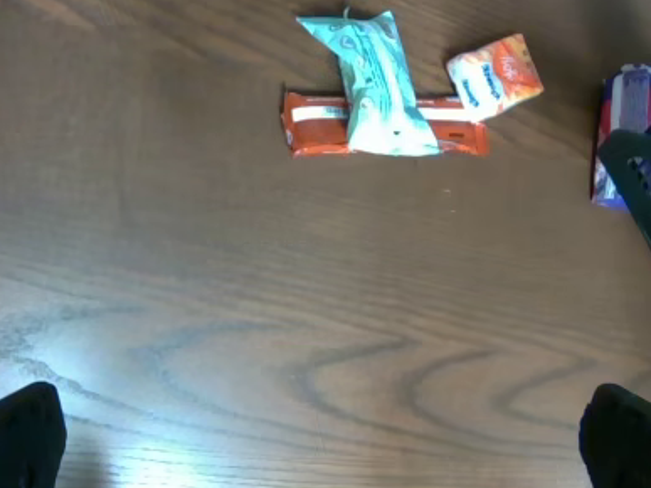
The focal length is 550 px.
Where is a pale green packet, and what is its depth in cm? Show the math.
Pixel: (391, 130)
Edge pixels: (345, 16), (394, 156)
Apparent span = sqrt((394 - 345)^2 + (156 - 16)^2) = 148 px
True span ≈ 10.7 cm
Distance from the camera = focal length * true span / apparent span = 550 * 10.7 / 148 = 39.8 cm
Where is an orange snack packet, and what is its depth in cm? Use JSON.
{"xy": [312, 113], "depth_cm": 40.1}
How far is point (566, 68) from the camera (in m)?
0.50
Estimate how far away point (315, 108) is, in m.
0.40
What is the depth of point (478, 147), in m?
0.45
